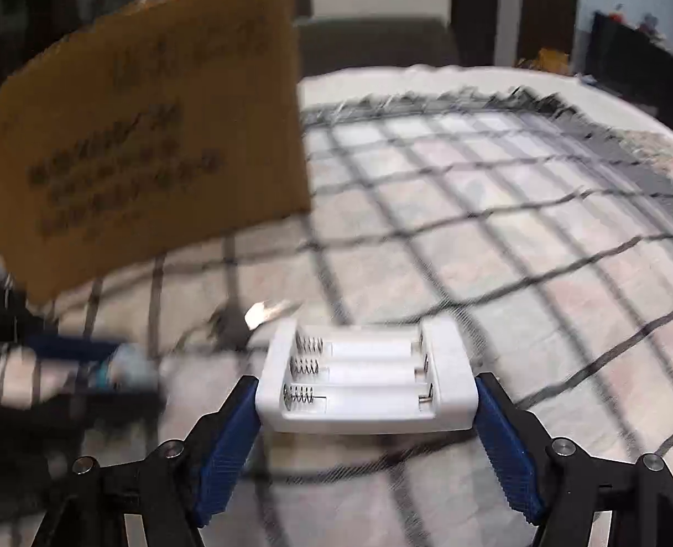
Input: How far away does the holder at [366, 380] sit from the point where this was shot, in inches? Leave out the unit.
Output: 5
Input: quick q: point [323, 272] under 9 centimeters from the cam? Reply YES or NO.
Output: NO
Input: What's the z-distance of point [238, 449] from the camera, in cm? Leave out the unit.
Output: 9
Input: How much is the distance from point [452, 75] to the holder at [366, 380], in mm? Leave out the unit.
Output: 573
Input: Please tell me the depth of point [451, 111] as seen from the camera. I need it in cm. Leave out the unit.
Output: 35
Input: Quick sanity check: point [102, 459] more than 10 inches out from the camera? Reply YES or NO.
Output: NO
